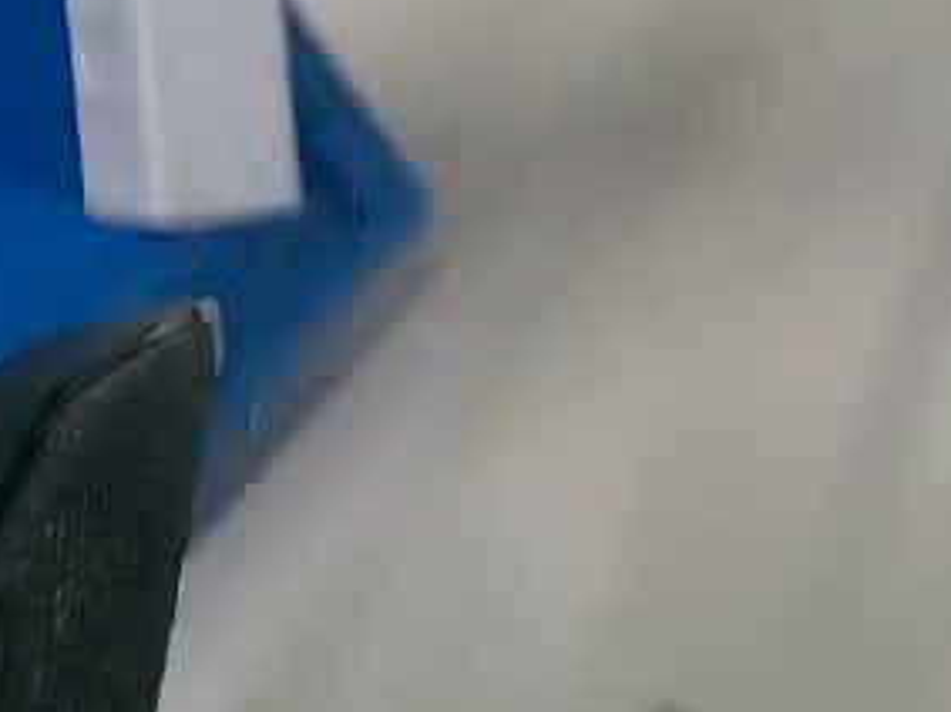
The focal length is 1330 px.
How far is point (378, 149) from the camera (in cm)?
24.0
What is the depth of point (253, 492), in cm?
23.0
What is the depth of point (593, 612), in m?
0.213
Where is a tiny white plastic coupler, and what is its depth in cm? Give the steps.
Position in the image: (176, 58)
Edges: (74, 59), (285, 40)
Size in pixels = √((285 - 74)² + (59 - 40)²) = 212 px
Real size ≈ 2.2 cm
Depth = focal length · real size / size in pixels = 1330 · 2.2 / 212 = 13.8 cm
